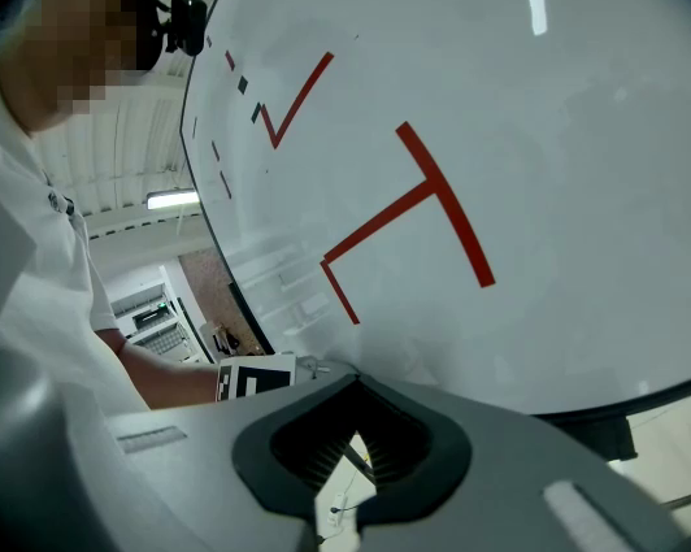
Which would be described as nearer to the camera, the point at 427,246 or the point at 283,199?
the point at 427,246

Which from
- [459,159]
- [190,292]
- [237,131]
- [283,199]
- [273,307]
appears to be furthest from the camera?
[190,292]

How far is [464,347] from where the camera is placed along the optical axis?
14.1 centimetres

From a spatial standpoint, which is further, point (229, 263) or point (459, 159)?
point (229, 263)

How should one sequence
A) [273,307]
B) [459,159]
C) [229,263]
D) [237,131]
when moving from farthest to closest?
[229,263] > [273,307] > [237,131] > [459,159]

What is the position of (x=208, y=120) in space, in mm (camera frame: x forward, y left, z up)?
(300, 289, 320)

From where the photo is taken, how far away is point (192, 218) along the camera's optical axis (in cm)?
264.2

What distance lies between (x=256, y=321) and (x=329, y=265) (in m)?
0.369

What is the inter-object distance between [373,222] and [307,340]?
244 mm

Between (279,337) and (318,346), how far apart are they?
148 millimetres

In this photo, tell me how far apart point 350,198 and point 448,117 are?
0.314 ft

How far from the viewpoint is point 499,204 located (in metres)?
0.092

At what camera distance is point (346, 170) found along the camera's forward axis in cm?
15.2

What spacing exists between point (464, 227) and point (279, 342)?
1.396 ft

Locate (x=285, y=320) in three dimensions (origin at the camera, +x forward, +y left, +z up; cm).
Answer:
(35.0, 11.1, -8.1)

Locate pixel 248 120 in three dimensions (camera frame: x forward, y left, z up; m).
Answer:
(0.214, 0.135, 0.211)

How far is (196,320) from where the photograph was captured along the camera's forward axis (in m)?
4.888

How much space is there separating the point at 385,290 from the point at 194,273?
6.463 metres

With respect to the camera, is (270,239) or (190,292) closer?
(270,239)

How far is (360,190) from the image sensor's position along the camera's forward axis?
151 millimetres

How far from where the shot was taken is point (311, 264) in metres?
0.232

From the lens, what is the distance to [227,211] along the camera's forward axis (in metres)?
0.354

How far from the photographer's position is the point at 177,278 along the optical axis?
4.729 metres
